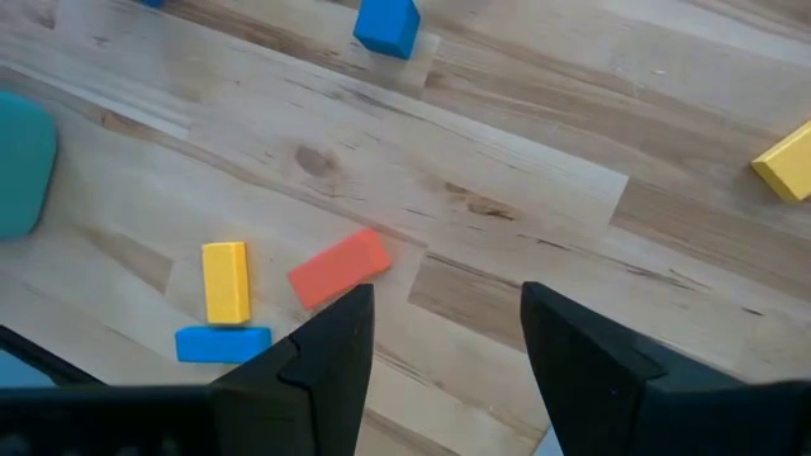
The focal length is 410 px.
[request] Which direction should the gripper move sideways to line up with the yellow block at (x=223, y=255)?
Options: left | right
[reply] left
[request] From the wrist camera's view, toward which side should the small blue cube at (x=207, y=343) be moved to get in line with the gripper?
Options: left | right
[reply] right
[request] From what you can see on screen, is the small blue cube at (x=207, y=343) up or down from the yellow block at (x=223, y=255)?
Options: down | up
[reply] down
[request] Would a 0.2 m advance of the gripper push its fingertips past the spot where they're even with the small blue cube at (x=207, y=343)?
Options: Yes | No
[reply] Yes
